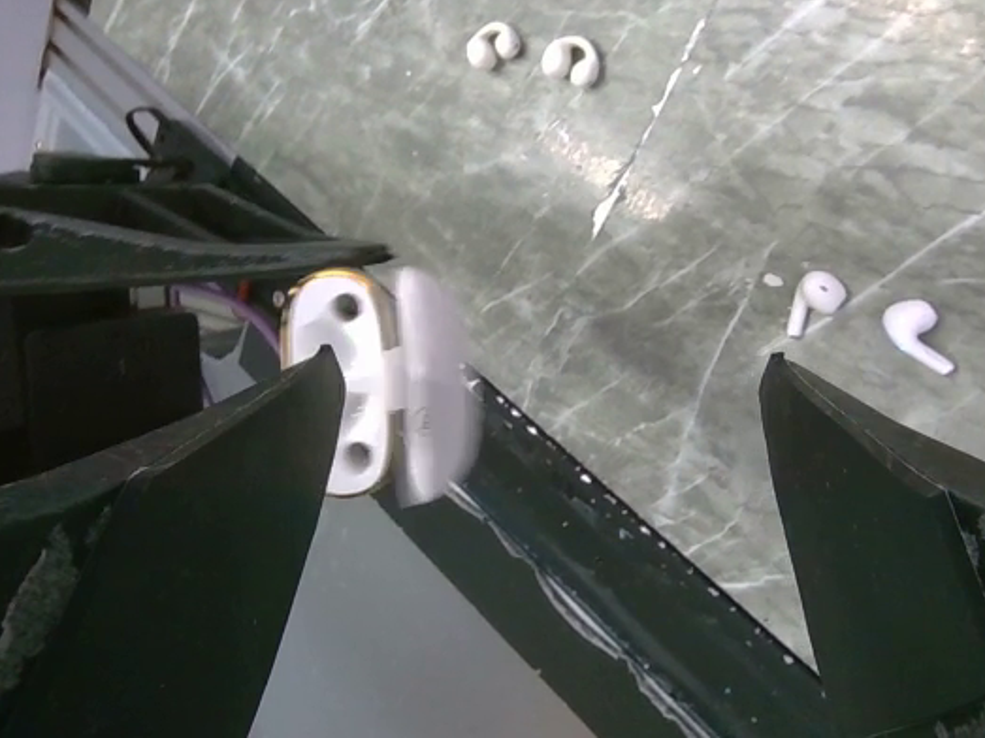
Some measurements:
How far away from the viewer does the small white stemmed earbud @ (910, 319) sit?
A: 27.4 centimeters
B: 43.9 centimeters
A

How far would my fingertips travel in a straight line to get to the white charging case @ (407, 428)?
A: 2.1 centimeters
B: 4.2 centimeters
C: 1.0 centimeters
B

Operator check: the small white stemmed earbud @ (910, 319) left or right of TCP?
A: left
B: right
B

